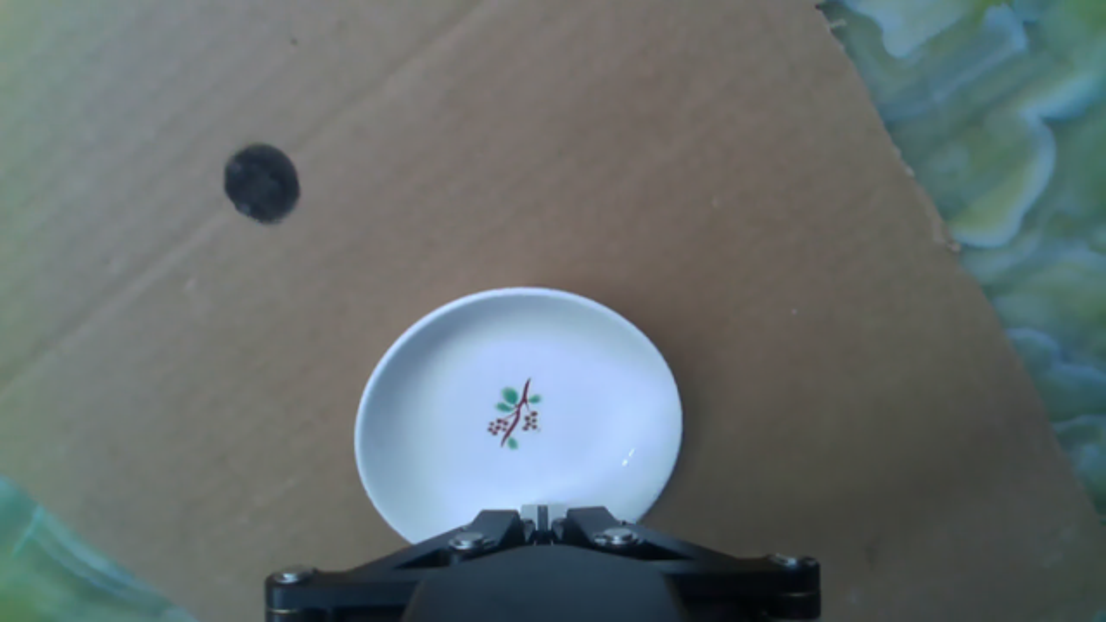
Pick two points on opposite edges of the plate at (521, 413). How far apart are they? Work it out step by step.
True span ≈ 9.6 cm
Opposite edges: (356, 425), (677, 394)
Span in pixels = √((677 - 356)² + (425 - 394)²) = 322 px
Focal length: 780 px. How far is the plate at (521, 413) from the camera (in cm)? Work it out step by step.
Depth = focal length × true span / span in pixels = 780 × 9.6 / 322 = 23.3 cm
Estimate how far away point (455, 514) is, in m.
0.247
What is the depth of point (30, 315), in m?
0.231
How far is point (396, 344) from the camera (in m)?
0.230
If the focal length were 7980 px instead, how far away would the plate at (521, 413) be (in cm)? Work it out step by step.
Depth = focal length × true span / span in pixels = 7980 × 9.6 / 322 = 237.9 cm
